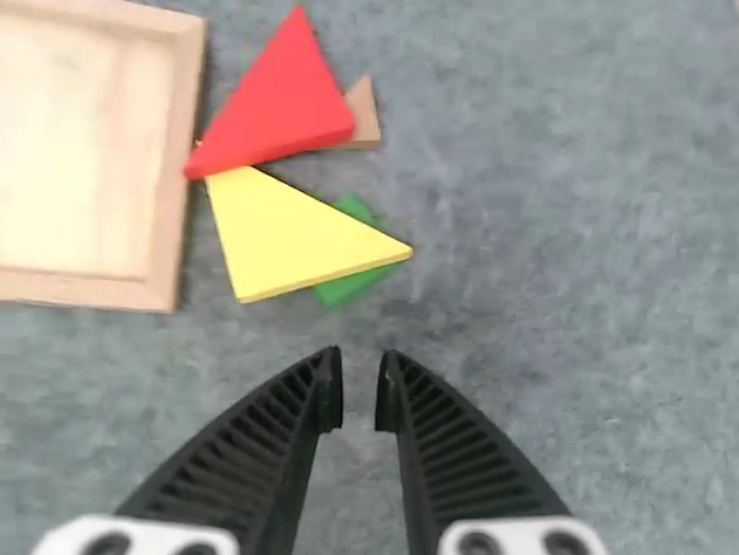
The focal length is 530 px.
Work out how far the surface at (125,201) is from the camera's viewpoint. about 20.3 centimetres
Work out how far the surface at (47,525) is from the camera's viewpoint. about 17.8 centimetres
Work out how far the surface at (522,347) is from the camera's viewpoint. about 22.6 centimetres
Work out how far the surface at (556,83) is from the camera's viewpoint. about 25.9 centimetres
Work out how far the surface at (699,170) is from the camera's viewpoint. about 26.7 centimetres
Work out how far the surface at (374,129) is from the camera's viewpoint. about 22.4 centimetres
